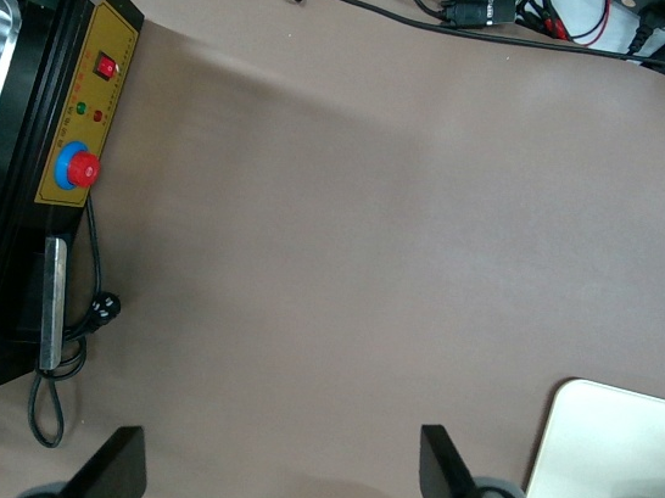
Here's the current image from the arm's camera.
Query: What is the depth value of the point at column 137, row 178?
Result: about 576 mm
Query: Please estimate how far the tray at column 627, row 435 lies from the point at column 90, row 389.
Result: about 692 mm
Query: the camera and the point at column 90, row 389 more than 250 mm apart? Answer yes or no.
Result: yes
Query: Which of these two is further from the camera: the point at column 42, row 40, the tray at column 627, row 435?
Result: the tray at column 627, row 435
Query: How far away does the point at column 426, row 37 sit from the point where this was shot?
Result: about 577 mm
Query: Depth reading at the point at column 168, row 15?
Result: about 575 mm
